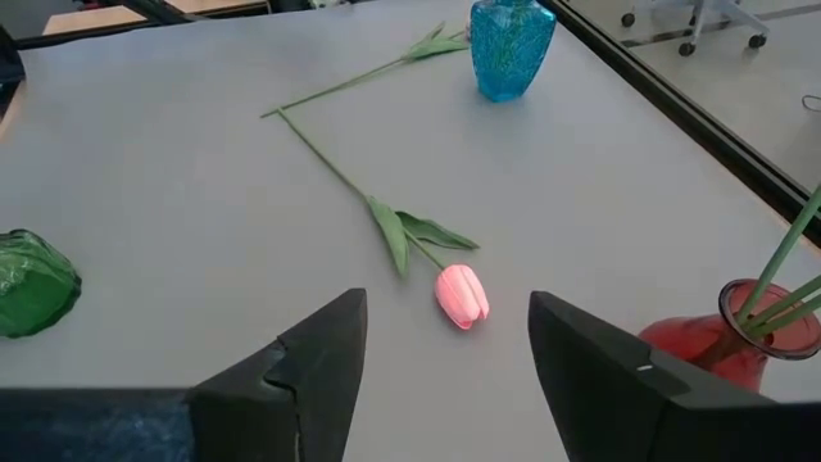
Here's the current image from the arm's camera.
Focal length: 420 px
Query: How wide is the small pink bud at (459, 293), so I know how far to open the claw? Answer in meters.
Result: 0.031 m
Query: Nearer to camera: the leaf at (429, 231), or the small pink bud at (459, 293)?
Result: The small pink bud
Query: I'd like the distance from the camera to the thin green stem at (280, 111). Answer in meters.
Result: 0.468 m
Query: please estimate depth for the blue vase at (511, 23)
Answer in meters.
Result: 0.394 m
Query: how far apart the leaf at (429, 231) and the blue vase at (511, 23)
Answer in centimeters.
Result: 21.8 cm
